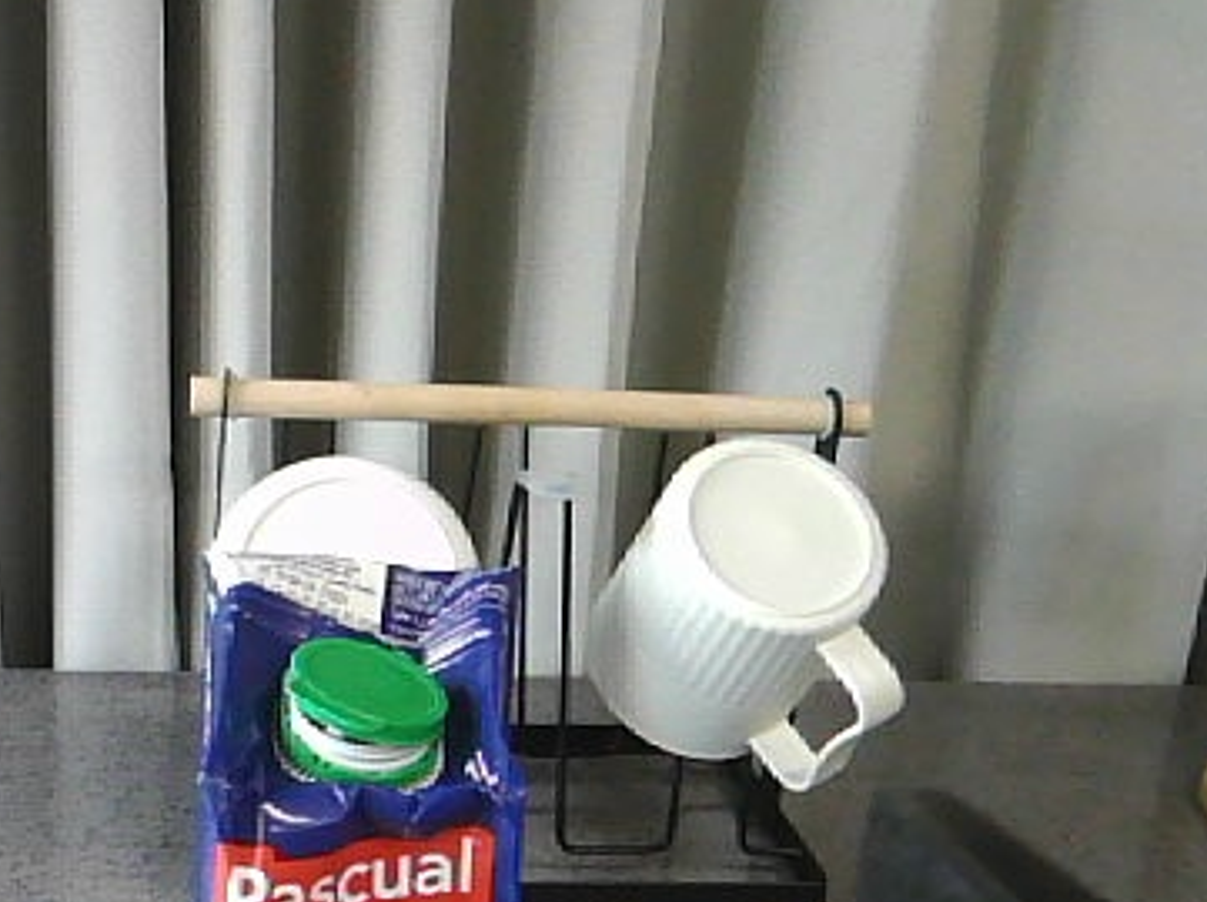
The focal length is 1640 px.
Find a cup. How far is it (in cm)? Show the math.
Position in the image: (750, 576)
Endpoints: (688, 753), (851, 484)
Size in the image = √((851 − 688)² + (753 − 484)²) = 315 px
Physical size ≈ 11.2 cm
Distance = focal length × physical size ÷ size in the image = 1640 × 11.2 ÷ 315 = 58.3 cm
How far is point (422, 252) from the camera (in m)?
0.711
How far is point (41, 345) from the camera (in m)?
0.744
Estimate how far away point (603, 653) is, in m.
0.598
